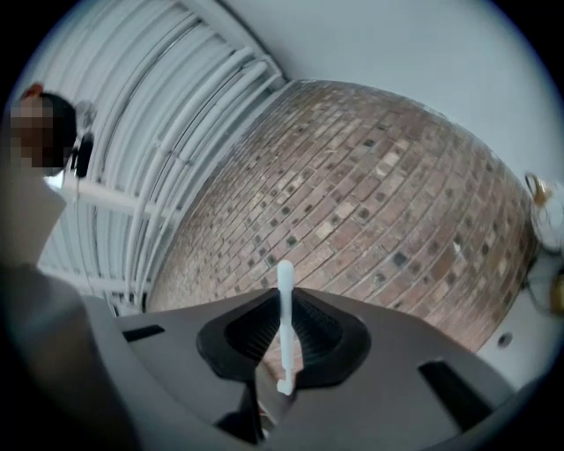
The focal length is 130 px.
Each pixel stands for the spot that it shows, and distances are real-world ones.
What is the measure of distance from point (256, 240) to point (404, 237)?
0.576 m

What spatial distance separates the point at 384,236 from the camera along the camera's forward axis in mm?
366

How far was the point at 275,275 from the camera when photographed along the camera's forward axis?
0.523 metres

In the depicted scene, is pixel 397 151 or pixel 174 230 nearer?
pixel 397 151

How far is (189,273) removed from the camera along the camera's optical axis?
894 mm

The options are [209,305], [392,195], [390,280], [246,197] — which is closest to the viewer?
[209,305]

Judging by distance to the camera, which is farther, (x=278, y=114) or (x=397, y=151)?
(x=278, y=114)

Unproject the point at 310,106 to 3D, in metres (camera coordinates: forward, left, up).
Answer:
(0.667, -0.164, 0.746)

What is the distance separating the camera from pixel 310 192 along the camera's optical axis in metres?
0.533

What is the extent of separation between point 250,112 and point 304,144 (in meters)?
0.744

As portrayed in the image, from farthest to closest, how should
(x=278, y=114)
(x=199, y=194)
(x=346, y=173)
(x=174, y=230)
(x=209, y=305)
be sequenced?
(x=174, y=230) → (x=199, y=194) → (x=278, y=114) → (x=346, y=173) → (x=209, y=305)

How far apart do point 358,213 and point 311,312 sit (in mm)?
429

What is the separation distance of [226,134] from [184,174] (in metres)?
0.496

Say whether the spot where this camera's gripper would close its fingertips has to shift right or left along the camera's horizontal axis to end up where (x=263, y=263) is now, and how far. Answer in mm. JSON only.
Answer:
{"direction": "left", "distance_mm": 82}

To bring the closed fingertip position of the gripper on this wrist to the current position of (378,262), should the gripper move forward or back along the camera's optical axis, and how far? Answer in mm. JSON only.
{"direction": "forward", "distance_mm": 253}

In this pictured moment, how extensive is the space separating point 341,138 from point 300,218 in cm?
41.1

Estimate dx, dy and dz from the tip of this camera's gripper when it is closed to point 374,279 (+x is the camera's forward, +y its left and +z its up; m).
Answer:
(0.245, -0.287, -0.116)

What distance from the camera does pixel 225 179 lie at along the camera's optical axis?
35.71 inches

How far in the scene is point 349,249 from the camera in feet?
1.355

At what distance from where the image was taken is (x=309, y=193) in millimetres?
535

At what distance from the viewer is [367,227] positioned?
0.400 m

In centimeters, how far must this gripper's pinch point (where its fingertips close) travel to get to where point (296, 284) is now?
40.5

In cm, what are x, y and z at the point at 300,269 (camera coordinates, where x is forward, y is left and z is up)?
(48.0, -5.8, -16.7)

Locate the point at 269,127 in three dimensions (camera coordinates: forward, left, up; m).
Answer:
(0.808, 0.106, 0.683)

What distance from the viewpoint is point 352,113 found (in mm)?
514

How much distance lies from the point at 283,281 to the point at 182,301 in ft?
4.281

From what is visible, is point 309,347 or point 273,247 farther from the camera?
point 273,247
